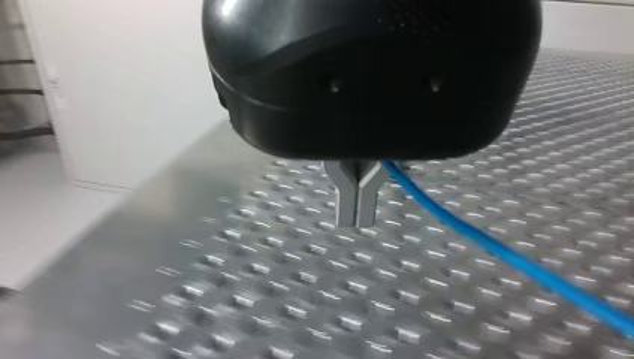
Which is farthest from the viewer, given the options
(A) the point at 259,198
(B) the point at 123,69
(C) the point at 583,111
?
(B) the point at 123,69

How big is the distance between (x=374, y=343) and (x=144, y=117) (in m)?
1.405

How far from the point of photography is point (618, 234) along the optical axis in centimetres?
22.2

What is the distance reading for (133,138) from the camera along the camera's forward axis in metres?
1.453

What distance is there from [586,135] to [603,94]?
0.136m

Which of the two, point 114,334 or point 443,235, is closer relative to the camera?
point 114,334

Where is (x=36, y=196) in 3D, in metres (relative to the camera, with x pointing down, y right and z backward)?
(0.010, -0.950, -1.517)

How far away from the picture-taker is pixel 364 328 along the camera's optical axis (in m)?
0.161

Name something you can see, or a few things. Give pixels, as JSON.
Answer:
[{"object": "blue cable", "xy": [507, 259]}]

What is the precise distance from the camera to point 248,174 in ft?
0.858

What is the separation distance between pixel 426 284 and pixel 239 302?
0.244 feet

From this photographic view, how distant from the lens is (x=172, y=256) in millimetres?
193

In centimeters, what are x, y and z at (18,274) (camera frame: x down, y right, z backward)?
(21.0, -78.9, -118.3)

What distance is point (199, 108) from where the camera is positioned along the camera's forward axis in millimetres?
1351

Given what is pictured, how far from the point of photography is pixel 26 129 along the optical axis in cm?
174.9

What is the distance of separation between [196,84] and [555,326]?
1286 millimetres

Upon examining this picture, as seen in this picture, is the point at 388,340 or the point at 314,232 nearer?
the point at 388,340

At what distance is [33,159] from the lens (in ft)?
5.724
